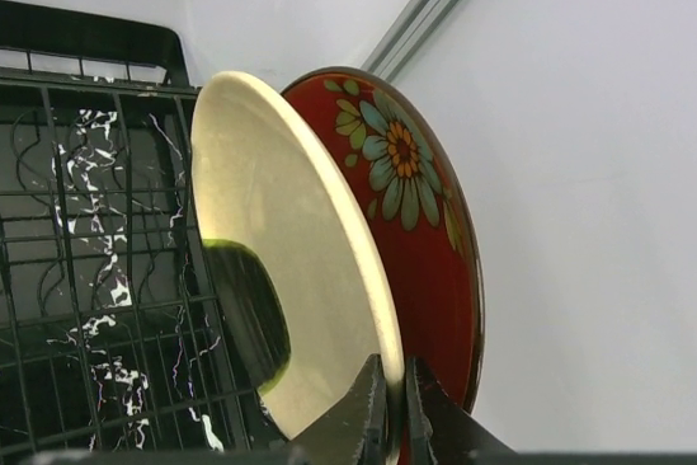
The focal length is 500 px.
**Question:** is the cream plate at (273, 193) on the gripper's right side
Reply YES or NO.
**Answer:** NO

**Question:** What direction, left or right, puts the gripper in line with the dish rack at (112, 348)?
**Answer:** left

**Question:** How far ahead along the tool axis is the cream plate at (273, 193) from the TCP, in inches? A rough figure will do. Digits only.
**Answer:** 3

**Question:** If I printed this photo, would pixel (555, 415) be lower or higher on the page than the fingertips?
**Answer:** lower

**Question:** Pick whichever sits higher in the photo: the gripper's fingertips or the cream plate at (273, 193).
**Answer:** the cream plate at (273, 193)

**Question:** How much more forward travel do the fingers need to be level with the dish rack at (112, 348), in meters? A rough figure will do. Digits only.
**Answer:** 0.14

